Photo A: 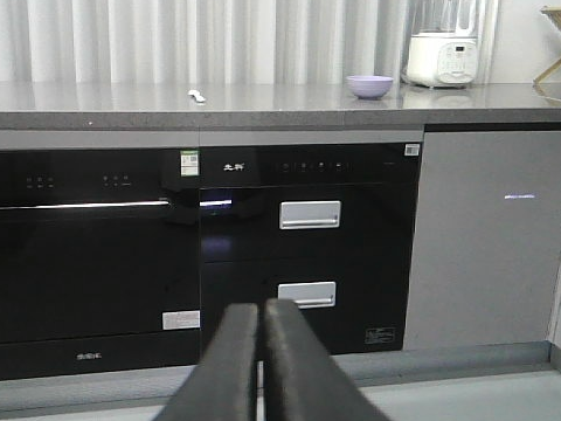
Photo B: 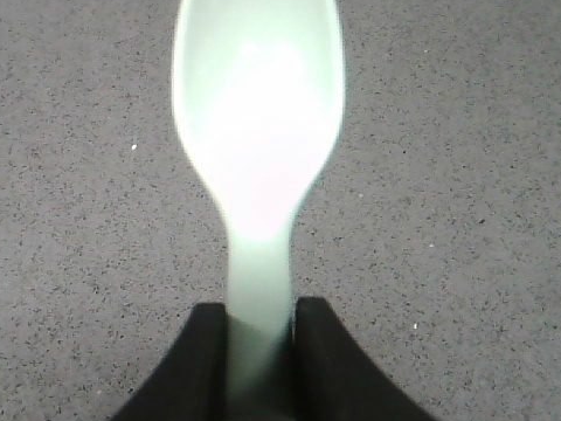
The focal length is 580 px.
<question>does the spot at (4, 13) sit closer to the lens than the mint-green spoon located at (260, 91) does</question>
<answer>no</answer>
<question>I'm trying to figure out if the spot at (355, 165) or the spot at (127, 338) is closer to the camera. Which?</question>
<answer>the spot at (127, 338)</answer>
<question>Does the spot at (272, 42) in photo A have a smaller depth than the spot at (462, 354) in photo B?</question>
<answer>no</answer>
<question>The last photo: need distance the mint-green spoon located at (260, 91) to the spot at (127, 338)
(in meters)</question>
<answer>0.35 meters</answer>
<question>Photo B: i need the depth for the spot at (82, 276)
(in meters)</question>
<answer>0.44 meters</answer>
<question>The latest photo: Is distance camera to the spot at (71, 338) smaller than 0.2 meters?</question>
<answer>no</answer>
